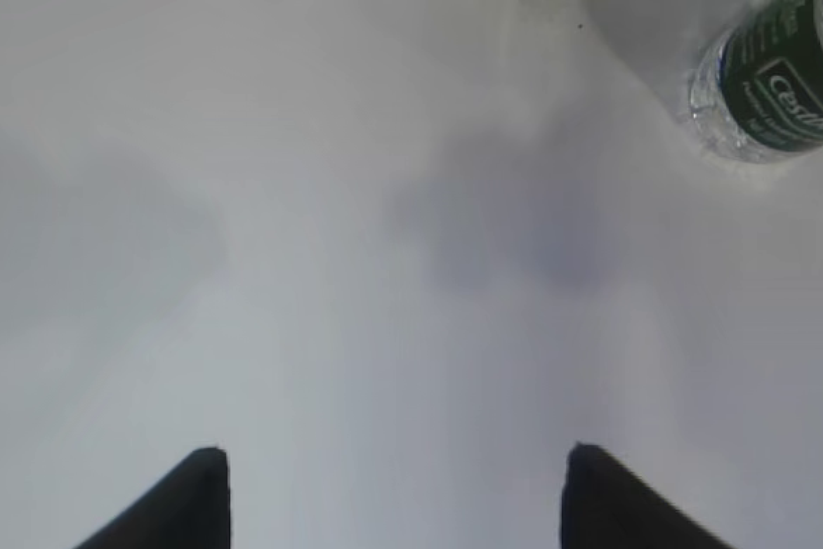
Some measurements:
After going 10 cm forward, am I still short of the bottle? yes
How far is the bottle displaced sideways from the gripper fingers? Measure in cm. right 13.1 cm
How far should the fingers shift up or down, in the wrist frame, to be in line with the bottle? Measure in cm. up 6.1 cm
